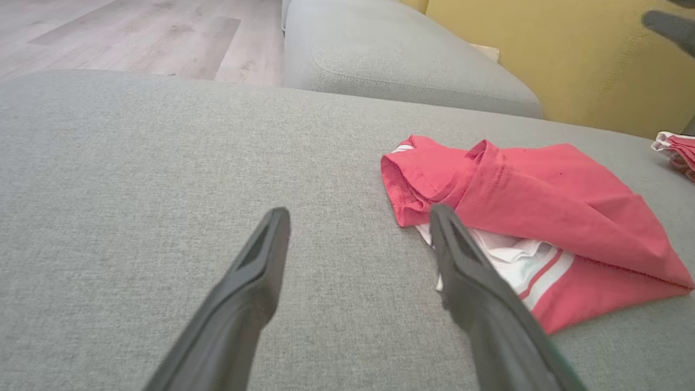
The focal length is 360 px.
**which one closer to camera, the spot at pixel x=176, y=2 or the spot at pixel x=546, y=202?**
Closer: the spot at pixel x=546, y=202

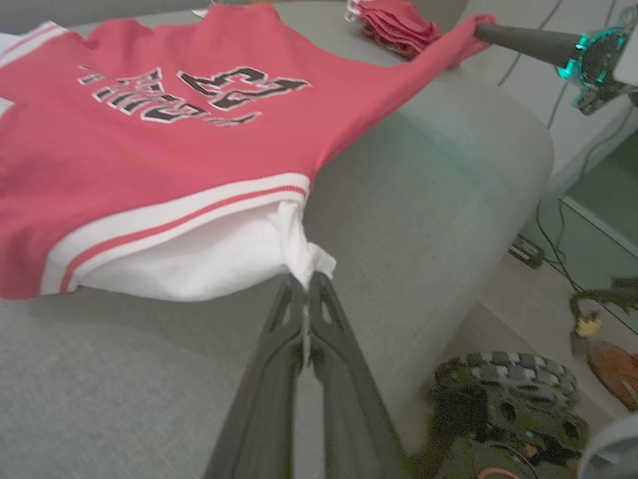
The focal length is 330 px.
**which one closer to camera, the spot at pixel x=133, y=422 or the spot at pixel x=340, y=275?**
Closer: the spot at pixel x=133, y=422

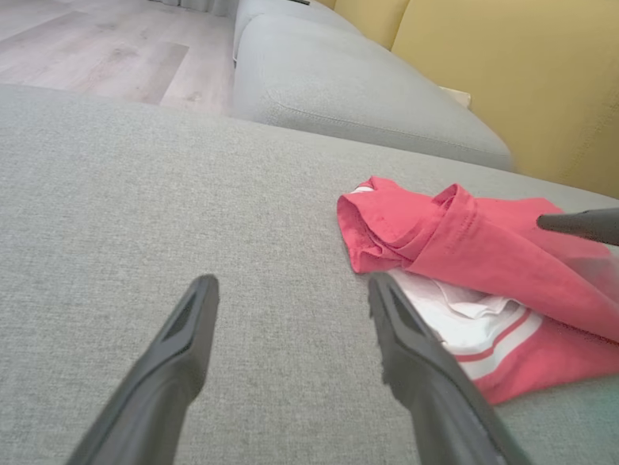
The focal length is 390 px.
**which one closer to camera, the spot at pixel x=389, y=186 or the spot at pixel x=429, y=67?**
Closer: the spot at pixel x=389, y=186

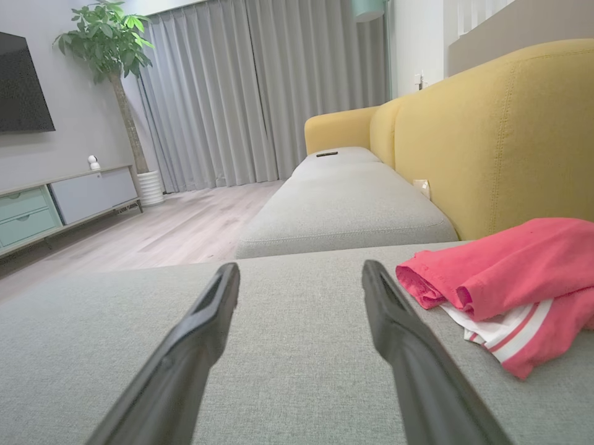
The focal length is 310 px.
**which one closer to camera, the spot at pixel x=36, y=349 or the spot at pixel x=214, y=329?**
Closer: the spot at pixel x=214, y=329

